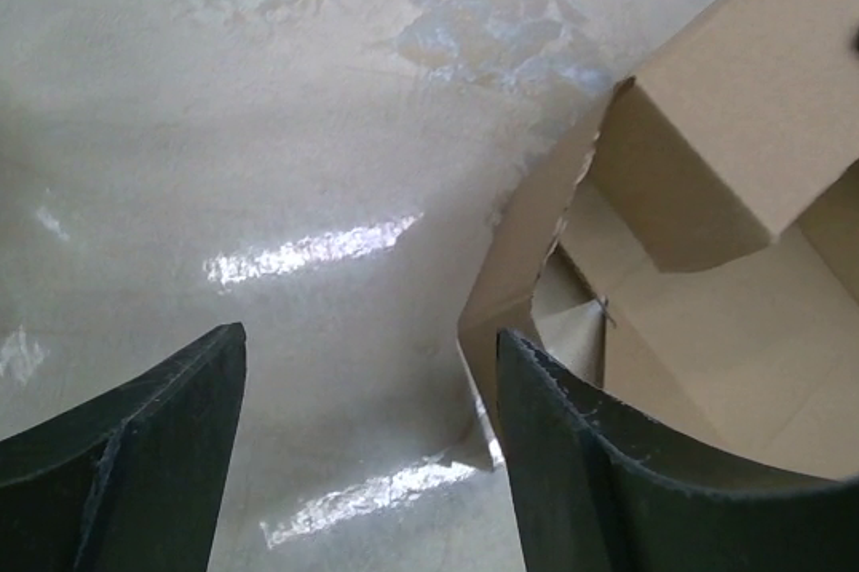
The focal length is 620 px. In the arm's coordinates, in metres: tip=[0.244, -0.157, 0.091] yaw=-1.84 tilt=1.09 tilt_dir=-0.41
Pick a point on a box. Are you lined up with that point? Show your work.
Box: at (724, 219)
Going straight down, the gripper lands at: (317, 358)
Offset right in the picture ≈ 0.096 m
Offset up in the picture ≈ 0.034 m
Picture right, in the arm's axes = (cos(yaw), sin(yaw)) = (cos(-1.84), sin(-1.84)) = (-0.266, -0.964)
Picture up, in the arm's axes = (-sin(yaw), cos(yaw)) = (0.964, -0.266)
Move = offset right × picture right + offset up × picture up = 0.096 × (-0.266, -0.964) + 0.034 × (0.964, -0.266) = (0.007, -0.102) m
Target = tip + move = (0.244, -0.157) + (0.007, -0.102) = (0.251, -0.259) m
Length of the move = √(0.007² + (-0.102)²) = 0.102 m
Lined up (within 0.02 m)? 0.102 ≥ 0.02, so no
